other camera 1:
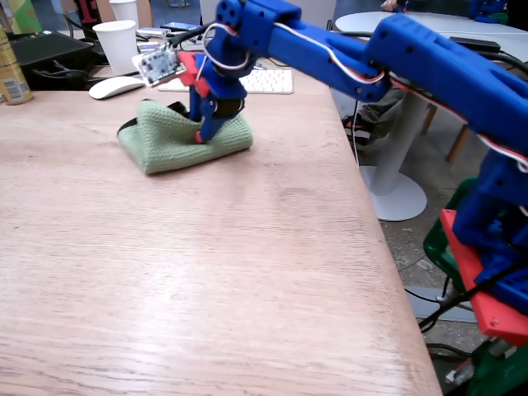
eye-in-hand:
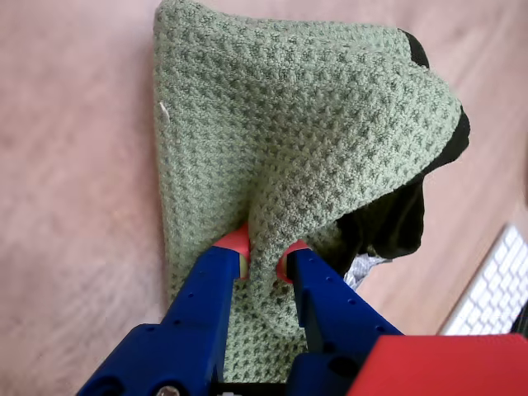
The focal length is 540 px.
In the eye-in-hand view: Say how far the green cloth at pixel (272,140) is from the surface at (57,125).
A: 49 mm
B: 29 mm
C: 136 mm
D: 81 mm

D

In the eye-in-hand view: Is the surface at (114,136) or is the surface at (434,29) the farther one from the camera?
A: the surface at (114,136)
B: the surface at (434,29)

B

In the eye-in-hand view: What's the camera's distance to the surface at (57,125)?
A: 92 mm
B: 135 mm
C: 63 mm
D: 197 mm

D

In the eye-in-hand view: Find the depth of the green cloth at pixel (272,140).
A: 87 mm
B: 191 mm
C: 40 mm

B

